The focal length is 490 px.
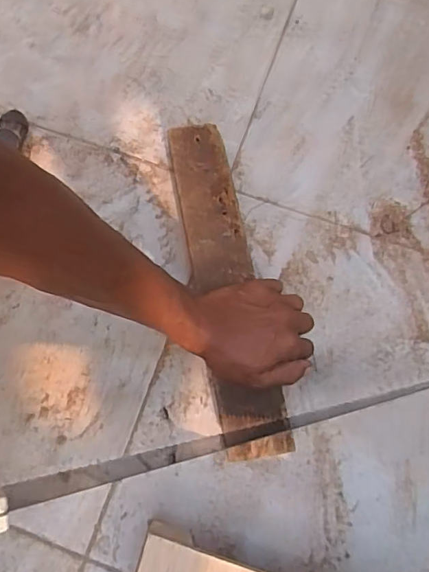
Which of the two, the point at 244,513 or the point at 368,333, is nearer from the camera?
the point at 244,513

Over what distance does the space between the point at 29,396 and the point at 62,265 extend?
0.774 feet

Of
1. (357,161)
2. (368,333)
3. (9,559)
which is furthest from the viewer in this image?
(357,161)

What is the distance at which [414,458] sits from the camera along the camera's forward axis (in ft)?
1.688

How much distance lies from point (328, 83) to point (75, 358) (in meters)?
0.473

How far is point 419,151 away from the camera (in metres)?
0.608

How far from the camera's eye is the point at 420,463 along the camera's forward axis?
51.3 centimetres

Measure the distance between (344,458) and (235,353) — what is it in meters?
0.165

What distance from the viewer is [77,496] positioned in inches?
19.13

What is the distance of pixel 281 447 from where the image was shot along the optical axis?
1.515 feet

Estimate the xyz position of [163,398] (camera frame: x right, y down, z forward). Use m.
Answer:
(-0.053, 0.110, 0.514)

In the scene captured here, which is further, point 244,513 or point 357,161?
point 357,161

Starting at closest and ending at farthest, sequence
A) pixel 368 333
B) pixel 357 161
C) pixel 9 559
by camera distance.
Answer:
pixel 9 559
pixel 368 333
pixel 357 161

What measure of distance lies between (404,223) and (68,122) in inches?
16.83

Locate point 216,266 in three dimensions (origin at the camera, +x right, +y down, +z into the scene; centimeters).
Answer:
(0.1, -2.3, 50.3)

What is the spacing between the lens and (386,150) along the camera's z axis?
0.611 meters

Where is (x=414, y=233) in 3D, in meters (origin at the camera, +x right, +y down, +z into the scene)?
(0.231, -0.065, 0.576)

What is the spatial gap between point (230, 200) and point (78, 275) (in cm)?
23.3

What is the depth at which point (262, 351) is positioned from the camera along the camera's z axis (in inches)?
17.66

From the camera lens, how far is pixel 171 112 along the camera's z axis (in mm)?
608

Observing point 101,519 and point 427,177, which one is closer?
point 101,519

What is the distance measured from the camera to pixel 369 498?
0.501 meters

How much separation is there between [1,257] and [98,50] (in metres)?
0.448
